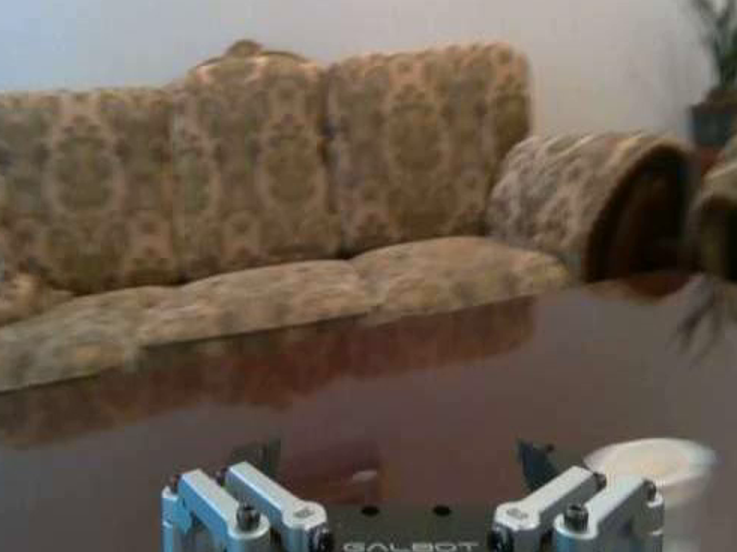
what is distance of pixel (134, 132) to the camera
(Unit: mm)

1600mm.

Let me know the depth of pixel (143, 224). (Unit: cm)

157.9cm.

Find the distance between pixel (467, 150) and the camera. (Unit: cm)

171.1cm.

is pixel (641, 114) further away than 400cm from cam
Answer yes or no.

No.

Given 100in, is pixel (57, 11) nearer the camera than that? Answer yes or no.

Yes.

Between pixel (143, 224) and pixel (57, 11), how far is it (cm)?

73.5cm.

